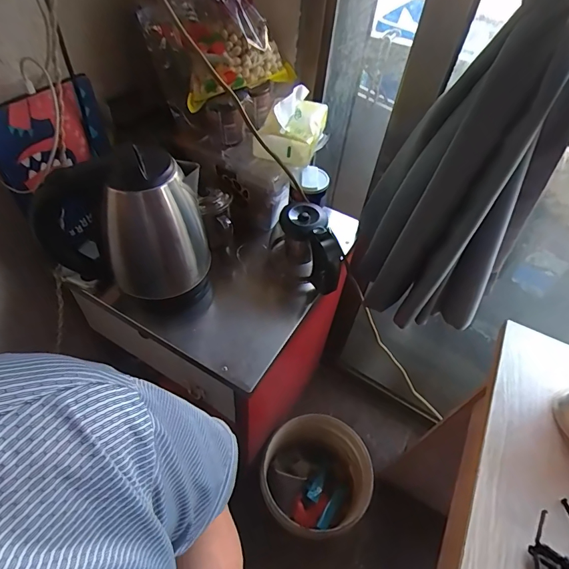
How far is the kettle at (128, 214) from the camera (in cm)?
58.3
